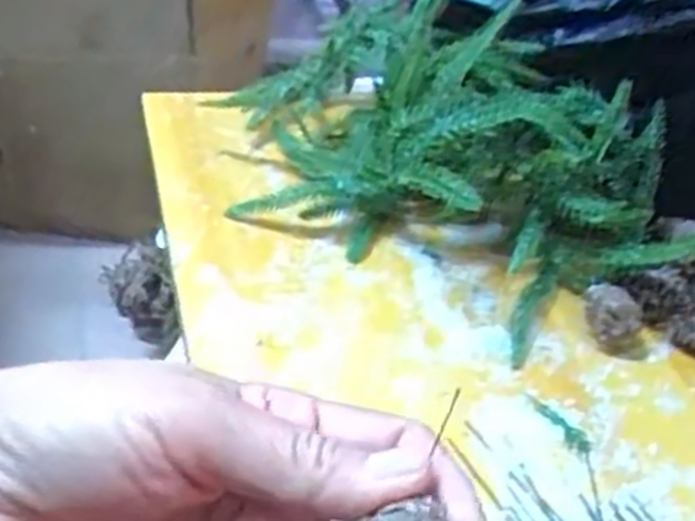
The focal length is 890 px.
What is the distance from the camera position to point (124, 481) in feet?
0.663

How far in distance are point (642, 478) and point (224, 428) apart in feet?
0.702

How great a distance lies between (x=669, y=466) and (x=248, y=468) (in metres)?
0.223

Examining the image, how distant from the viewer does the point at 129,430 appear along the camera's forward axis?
202mm

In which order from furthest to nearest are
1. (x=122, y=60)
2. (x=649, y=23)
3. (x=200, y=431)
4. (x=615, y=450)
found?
1. (x=122, y=60)
2. (x=649, y=23)
3. (x=615, y=450)
4. (x=200, y=431)

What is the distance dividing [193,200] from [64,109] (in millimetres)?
675

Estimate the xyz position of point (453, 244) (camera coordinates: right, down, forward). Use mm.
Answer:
(55, -8, 461)

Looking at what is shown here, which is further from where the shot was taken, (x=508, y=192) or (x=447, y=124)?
(x=508, y=192)

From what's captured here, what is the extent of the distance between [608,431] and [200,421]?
8.69 inches

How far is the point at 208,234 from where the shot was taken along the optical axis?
0.447 meters

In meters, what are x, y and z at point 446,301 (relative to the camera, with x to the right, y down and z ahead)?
(0.047, 0.019, 0.425)

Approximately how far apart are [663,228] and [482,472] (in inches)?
6.72

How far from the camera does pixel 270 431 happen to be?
20.9 centimetres

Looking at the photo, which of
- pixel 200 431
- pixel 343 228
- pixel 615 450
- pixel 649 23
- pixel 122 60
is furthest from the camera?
pixel 122 60

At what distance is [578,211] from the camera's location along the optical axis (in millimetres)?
418

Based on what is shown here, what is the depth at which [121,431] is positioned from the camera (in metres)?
0.202

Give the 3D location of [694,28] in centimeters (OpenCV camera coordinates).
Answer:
(15.3, -10.2, 38.7)

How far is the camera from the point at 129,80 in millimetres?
1072

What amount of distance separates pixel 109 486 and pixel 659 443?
0.249m

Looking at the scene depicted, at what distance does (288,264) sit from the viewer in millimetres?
431

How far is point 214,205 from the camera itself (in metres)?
0.461

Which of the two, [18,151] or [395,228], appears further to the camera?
[18,151]

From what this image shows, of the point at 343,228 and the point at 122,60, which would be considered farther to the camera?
the point at 122,60
